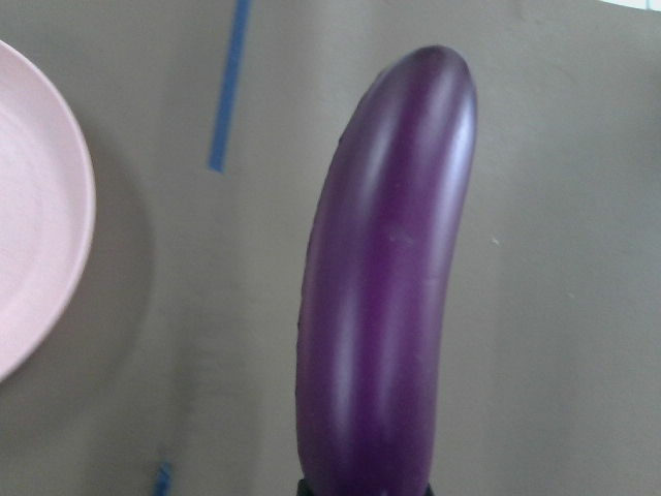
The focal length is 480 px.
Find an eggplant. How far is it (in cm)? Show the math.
Location: (390, 202)
Opposite edges: (307, 261), (447, 280)
Apparent size = sqrt((447 - 307)^2 + (280 - 261)^2) = 141 px
Actual size ≈ 3.1 cm
Distance = focal length * actual size / apparent size = 480 * 3.1 / 141 = 10.6 cm
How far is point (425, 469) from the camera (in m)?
0.111
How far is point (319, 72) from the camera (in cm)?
32.7
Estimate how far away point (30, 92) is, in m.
0.275
